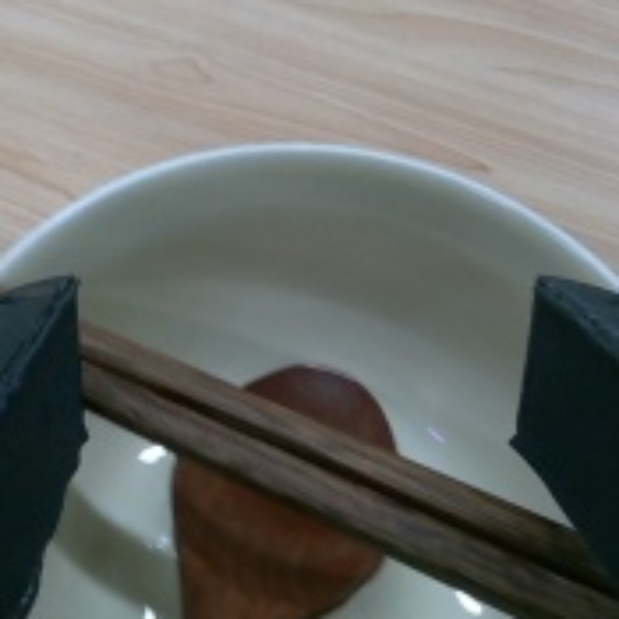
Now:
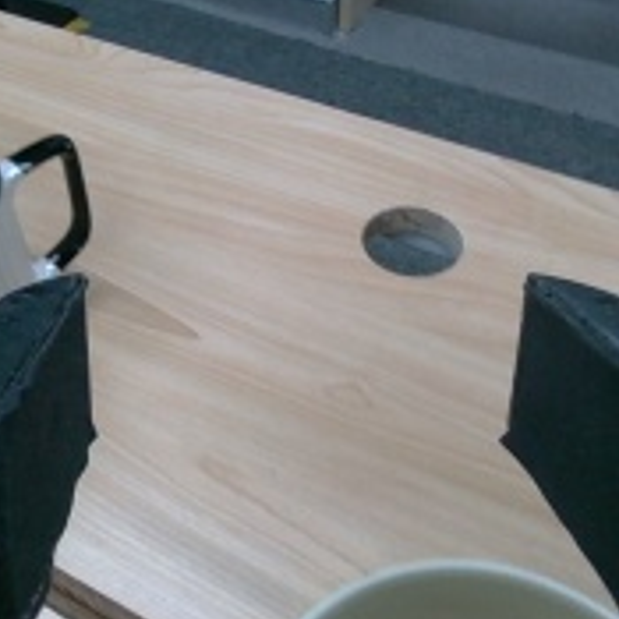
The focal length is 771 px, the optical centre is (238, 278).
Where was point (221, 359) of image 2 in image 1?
[17, 37]
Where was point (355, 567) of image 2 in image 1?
hidden
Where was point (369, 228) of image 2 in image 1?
out of view
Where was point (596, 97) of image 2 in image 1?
out of view
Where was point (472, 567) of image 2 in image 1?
[307, 151]
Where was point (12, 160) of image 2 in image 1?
out of view
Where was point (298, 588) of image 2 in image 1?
hidden
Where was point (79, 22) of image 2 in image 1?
out of view
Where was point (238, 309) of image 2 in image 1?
out of view
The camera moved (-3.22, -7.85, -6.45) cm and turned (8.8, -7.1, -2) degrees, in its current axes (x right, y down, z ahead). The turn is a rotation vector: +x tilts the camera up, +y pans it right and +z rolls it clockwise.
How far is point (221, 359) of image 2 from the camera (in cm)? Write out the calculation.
Match in image 1: (17, 37)
Lens distortion: small
Without the rotation = (17, 37) rotated by (-8.8, 7.1, 2) degrees = (129, 161)
Shift in y = 161 - 359 = -198 px
Pixels from centre = 161 - 278 = -117 px
Depth = (focal length * move down - pixels from centre * move ahead) / shift = (771 * (-7.85) - (-117) * (-6.45)) / (-198) = (-6052.35 - 754.65) / (-198) = -6807 / (-198) = 34.4 cm
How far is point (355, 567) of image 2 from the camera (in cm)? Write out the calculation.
Match in image 1: hidden, so can't triangulate
Estimated depth ~ 27.6 cm
